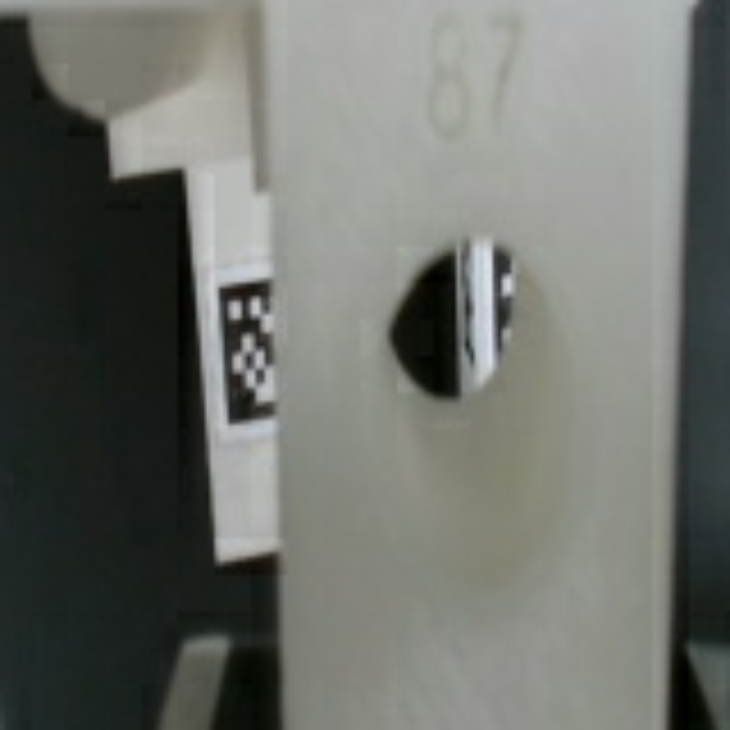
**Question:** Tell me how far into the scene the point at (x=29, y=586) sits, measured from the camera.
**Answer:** 22.4 cm

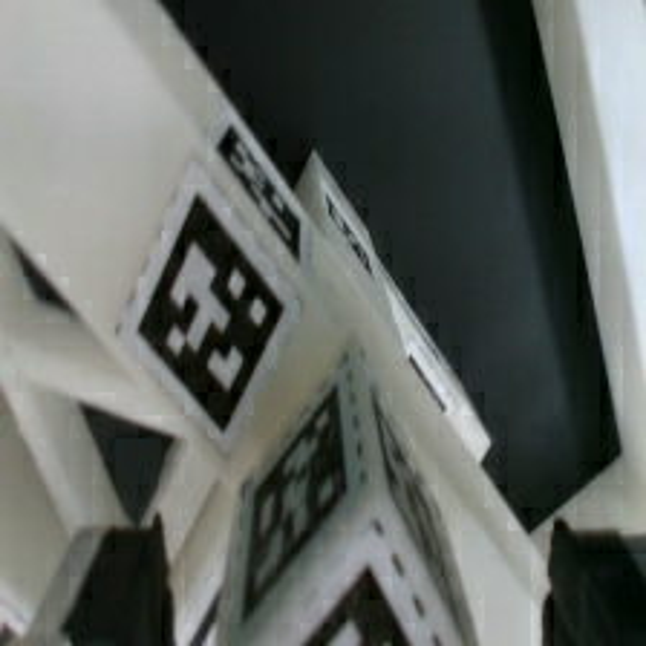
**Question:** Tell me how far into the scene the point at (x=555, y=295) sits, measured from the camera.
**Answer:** 19.9 cm

